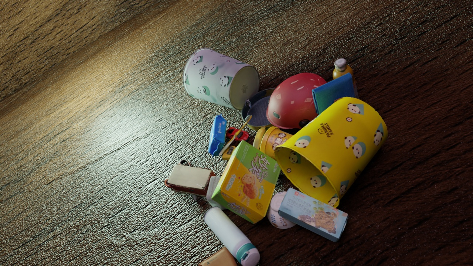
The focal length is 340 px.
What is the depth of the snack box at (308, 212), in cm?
92.7
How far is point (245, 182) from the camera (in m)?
1.005
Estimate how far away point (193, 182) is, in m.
1.165
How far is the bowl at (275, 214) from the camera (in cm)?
100.9
